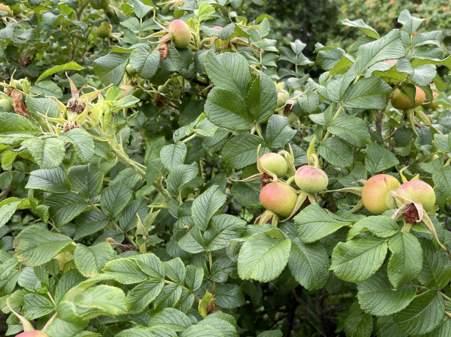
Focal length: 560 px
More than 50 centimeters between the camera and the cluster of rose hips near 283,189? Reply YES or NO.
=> NO
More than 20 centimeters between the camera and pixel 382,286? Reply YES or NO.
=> YES
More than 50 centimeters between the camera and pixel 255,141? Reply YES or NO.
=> NO
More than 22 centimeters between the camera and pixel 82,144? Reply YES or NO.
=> YES
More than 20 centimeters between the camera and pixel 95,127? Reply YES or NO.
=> YES
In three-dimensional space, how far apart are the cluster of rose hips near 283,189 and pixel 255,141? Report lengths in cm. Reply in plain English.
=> The straight-line distance between the cluster of rose hips near 283,189 and pixel 255,141 is 5.4 centimeters.
